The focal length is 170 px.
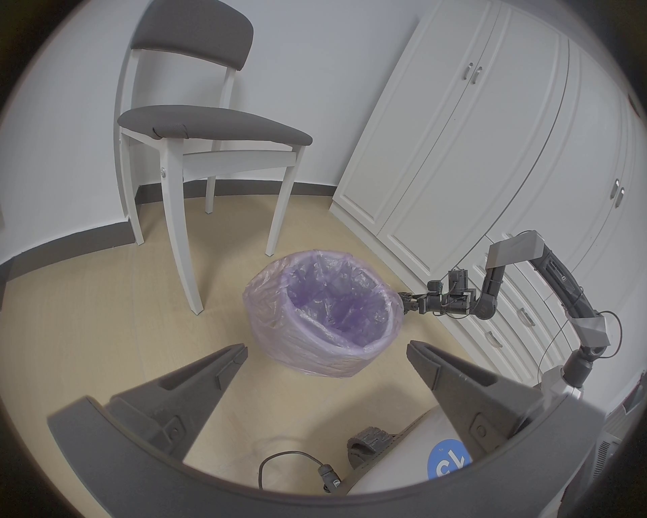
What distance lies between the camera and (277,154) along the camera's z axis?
0.354 metres

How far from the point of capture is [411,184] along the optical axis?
72.7 centimetres

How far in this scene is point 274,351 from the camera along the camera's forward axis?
25.2 centimetres

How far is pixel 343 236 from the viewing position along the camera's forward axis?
3.202 feet

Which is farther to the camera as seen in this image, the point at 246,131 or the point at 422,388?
the point at 422,388

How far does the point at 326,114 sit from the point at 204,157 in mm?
951

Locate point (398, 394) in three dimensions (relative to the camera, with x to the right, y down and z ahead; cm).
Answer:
(23.5, 41.3, 42.9)

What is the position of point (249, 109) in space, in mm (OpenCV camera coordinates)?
(-331, -680, 595)

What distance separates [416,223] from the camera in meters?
0.759

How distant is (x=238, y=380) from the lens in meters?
0.327

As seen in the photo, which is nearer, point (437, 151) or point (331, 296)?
point (331, 296)

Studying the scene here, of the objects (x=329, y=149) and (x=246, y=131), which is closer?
(x=246, y=131)

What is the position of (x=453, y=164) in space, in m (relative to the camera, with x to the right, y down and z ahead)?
(0.552, -0.406, 0.568)

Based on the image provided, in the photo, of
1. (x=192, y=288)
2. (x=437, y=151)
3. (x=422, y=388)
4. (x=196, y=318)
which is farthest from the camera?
(x=437, y=151)

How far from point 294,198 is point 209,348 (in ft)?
3.241

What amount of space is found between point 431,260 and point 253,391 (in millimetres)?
842

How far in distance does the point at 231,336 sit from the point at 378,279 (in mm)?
394

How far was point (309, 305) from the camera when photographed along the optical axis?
0.443 m

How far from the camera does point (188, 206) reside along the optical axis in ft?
2.183

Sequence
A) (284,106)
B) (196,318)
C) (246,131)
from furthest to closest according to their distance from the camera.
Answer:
(284,106) > (196,318) > (246,131)

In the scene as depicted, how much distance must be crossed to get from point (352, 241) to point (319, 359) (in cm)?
80.5

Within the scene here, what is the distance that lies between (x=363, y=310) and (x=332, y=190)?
1.171m

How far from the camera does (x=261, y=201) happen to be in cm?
92.6
